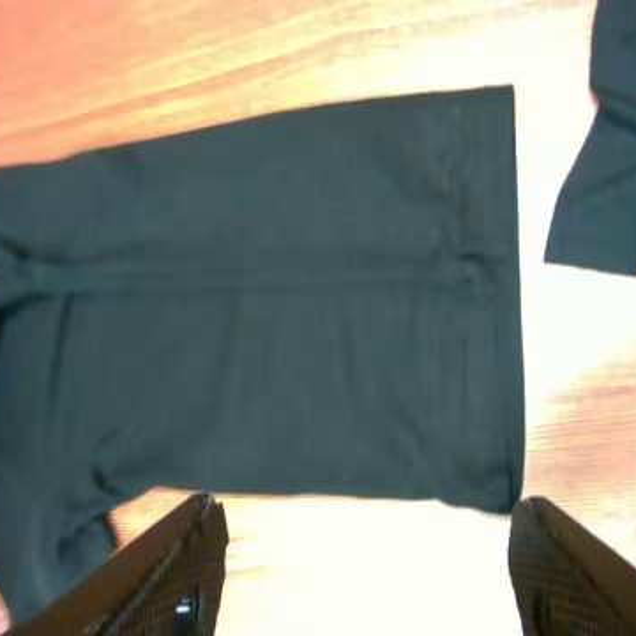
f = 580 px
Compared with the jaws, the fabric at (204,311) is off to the left.
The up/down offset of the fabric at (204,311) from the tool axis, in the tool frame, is 12.3 cm down.
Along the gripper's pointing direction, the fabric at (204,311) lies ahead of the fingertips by 36.0 cm.
